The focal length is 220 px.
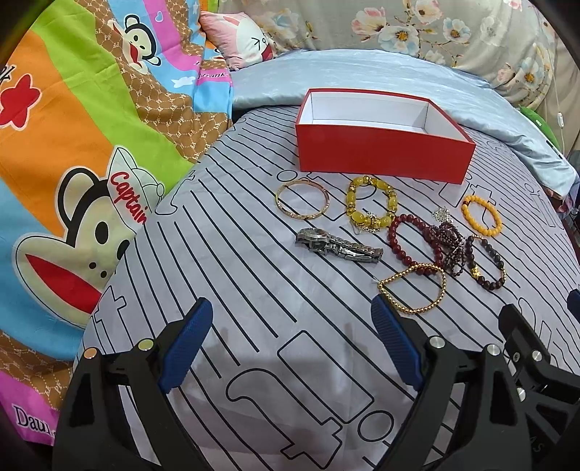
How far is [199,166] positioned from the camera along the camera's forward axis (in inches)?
12.13

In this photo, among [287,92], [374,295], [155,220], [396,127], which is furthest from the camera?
[287,92]

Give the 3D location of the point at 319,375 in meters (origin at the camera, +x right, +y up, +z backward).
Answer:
(0.020, -0.099, -0.134)

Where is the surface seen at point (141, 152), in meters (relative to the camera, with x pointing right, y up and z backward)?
(-0.208, 0.117, -0.247)

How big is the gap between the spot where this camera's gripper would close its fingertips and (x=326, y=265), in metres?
0.069

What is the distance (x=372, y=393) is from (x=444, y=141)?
261 mm

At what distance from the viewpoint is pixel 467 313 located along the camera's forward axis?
0.140 meters

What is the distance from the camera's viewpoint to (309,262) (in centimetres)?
19.5

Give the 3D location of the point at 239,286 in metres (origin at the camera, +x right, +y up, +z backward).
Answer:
(-0.044, -0.044, -0.186)

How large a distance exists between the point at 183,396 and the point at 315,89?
0.457 m

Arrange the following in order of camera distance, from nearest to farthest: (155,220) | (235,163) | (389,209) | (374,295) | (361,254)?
1. (374,295)
2. (361,254)
3. (389,209)
4. (155,220)
5. (235,163)

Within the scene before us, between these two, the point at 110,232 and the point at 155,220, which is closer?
the point at 110,232

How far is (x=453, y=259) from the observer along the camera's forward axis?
168mm

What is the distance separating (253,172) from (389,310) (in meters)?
0.242

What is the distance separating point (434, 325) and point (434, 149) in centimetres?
19.2

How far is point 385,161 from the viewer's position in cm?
23.9

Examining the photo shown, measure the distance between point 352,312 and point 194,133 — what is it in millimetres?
463

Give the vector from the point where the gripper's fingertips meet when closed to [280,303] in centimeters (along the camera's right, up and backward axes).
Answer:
(-0.8, -2.0, -4.2)

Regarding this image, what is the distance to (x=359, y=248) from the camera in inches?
7.48

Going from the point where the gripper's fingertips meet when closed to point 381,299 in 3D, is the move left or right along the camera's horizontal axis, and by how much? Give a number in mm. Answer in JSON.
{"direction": "right", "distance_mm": 47}

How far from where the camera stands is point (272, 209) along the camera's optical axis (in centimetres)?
23.9

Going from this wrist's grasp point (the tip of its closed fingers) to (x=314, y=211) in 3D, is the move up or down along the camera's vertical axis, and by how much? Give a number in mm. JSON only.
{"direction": "up", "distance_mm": 60}

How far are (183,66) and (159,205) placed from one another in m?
0.479

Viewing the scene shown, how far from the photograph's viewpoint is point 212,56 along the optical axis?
591 millimetres

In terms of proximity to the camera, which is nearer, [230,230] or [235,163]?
[230,230]

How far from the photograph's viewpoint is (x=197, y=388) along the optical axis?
130mm
